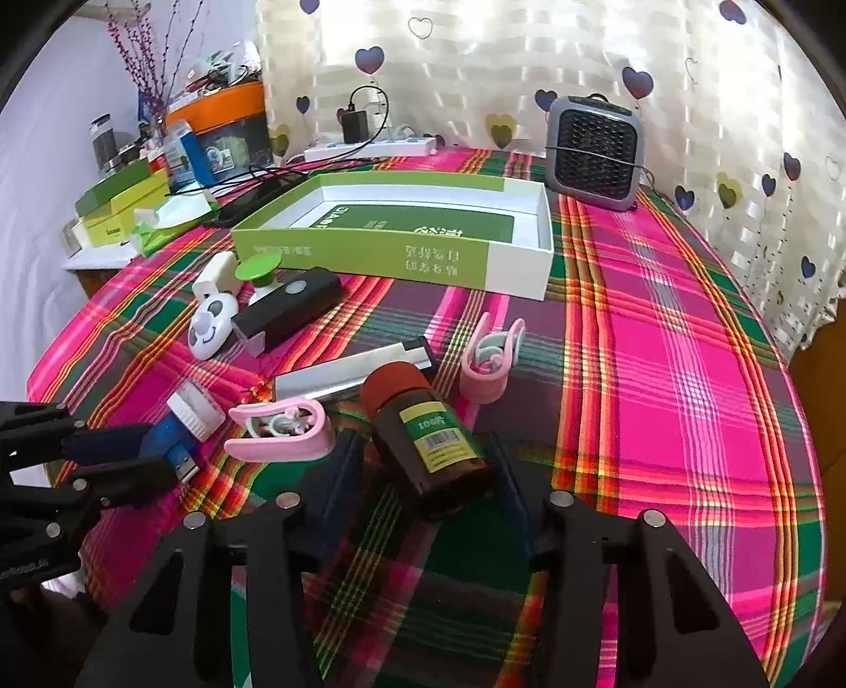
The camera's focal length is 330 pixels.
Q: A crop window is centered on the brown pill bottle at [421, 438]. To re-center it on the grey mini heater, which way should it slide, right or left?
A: Right
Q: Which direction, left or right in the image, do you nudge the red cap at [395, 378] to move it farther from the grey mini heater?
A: Left
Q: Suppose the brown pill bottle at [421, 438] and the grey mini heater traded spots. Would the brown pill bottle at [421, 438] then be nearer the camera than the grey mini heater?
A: No
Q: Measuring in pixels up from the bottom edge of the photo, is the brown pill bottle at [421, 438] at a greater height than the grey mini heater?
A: No
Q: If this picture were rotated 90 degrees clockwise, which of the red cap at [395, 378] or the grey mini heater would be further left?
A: The red cap
